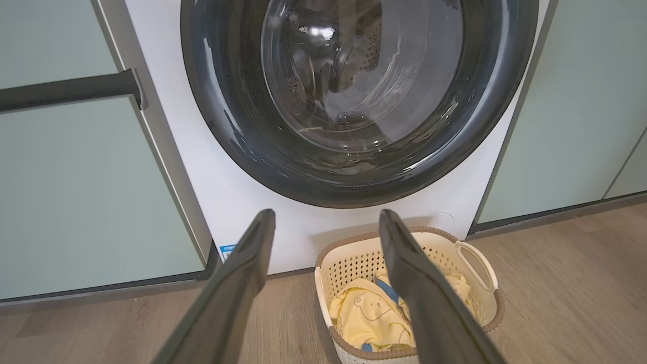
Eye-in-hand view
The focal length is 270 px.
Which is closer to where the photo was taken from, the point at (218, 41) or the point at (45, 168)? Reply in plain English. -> Measured from the camera, the closer of the point at (218, 41) and the point at (45, 168) is the point at (218, 41).
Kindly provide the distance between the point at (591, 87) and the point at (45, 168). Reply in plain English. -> A straight line from the point at (591, 87) to the point at (45, 168) would be 959 mm long.
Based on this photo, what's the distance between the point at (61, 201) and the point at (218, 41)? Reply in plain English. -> In the real scene, the point at (61, 201) and the point at (218, 41) are separated by 382 mm, point to point.
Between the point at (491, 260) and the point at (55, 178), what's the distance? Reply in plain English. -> The distance separating the point at (491, 260) and the point at (55, 178) is roughly 906 mm.
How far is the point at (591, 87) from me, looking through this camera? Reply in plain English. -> The distance from the camera to the point at (591, 87) is 486 mm.
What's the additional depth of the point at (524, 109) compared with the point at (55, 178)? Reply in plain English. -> From the viewpoint, the point at (524, 109) is farther than the point at (55, 178) by approximately 69 mm.
